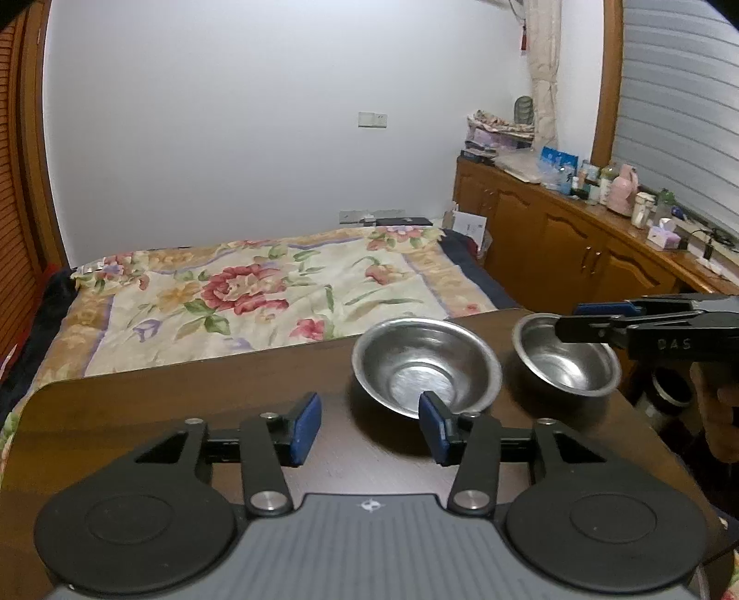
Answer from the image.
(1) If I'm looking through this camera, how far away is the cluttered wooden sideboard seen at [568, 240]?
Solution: 1.333 m
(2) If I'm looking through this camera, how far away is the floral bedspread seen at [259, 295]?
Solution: 0.952 m
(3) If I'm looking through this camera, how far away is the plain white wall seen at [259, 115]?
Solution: 1.559 m
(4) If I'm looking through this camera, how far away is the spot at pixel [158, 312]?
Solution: 0.845 m
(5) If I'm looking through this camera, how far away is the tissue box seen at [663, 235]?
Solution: 0.936 m
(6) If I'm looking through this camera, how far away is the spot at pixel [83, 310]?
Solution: 0.752 m
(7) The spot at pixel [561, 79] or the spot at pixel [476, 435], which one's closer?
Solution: the spot at pixel [476, 435]
